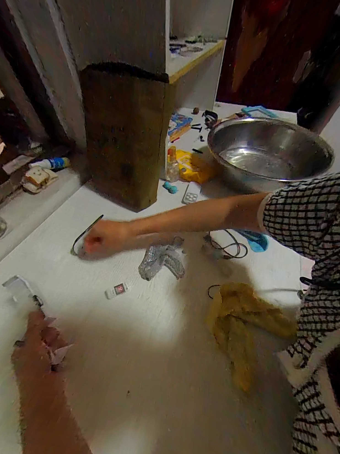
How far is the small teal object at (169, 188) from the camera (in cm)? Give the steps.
Edges: (163, 184), (176, 192)
Physical size ≈ 5.4 cm
Size in the image = √((176 − 163)² + (192 − 184)²) = 15 px
Focal length ≈ 170 px
Distance = focal length × physical size ÷ size in the image = 170 × 5.4 ÷ 15 = 61.2 cm
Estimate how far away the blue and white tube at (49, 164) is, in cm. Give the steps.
Edges: (29, 164), (70, 164)
Physical size ≈ 13.1 cm
Size in the image = 70 − 29 = 41 px
Distance = focal length × physical size ÷ size in the image = 170 × 13.1 ÷ 41 = 54.3 cm
